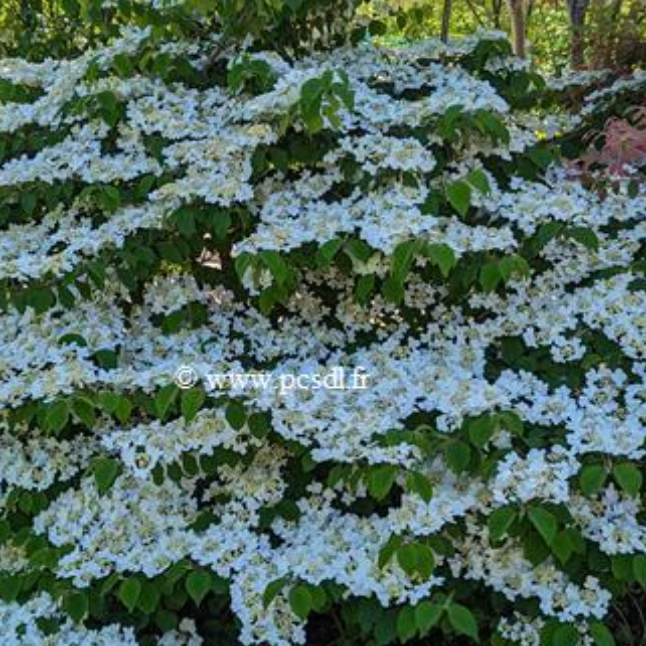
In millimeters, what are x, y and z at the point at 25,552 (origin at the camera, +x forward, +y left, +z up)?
(2427, 679, -523)

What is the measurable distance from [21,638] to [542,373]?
1291mm

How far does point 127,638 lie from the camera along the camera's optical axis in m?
2.30

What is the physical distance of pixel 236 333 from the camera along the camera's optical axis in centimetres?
262

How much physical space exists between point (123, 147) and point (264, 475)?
0.92 metres

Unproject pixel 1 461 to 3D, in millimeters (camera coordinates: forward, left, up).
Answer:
(2565, 774, -333)

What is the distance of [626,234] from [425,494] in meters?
0.91

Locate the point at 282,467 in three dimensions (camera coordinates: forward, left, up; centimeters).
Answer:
(244, 9, -33)

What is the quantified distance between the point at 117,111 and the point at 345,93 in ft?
2.20

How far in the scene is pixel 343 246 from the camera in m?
2.34

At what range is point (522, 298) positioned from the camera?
252 centimetres

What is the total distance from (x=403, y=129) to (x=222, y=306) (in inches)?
23.9

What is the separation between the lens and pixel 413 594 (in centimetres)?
213

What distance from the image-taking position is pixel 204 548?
225cm

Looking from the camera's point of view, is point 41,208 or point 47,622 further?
point 41,208

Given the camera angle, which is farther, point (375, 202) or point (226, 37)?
point (226, 37)

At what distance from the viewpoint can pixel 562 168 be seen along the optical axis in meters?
2.80

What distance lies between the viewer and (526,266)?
2.31 metres

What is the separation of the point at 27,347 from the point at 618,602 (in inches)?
61.2

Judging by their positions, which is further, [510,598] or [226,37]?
[226,37]

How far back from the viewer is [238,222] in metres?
2.61
